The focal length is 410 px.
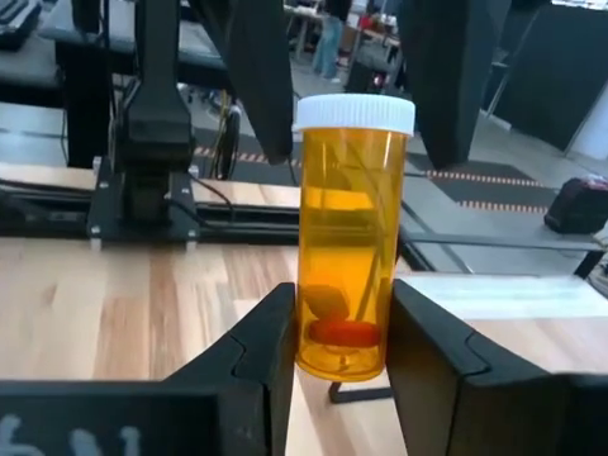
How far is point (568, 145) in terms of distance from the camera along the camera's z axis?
499.3 centimetres

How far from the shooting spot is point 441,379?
65 millimetres

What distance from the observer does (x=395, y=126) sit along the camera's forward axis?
3.46 inches

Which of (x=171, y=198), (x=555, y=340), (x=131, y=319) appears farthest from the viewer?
(x=171, y=198)

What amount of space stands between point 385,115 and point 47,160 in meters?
2.650

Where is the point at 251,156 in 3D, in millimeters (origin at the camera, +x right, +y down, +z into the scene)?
(-374, -505, 2908)

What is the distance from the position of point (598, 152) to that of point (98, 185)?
5.902 m

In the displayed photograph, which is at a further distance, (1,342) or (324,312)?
(1,342)

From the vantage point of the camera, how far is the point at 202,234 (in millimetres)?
520

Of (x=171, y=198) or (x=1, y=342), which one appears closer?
(x=1, y=342)

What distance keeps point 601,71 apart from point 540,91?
60.3cm

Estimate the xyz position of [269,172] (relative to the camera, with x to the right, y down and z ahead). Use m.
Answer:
(-0.232, -0.363, 2.720)

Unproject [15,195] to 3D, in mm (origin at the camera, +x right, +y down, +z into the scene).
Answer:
(-344, -38, 478)

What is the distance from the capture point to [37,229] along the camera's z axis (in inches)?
17.76

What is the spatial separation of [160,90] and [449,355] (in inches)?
16.58

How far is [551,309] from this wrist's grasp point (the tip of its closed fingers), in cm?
27.4

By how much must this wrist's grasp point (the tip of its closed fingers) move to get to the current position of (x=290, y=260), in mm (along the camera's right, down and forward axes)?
(-26, 24, 435)

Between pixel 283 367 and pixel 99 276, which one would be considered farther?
pixel 99 276

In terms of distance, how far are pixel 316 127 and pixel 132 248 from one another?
446 millimetres

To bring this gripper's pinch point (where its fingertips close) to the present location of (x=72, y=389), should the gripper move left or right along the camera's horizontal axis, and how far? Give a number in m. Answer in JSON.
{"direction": "left", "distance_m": 0.028}

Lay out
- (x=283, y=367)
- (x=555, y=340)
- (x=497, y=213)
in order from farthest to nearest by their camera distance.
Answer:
(x=497, y=213)
(x=555, y=340)
(x=283, y=367)

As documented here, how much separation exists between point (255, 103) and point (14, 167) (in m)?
0.601

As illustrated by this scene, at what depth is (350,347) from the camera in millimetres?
93

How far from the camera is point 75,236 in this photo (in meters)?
0.468

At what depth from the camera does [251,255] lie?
53.0cm

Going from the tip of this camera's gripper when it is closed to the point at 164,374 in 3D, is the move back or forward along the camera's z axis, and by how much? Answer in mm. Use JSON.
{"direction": "forward", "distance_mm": 241}

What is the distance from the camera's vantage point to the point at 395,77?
14.892 feet
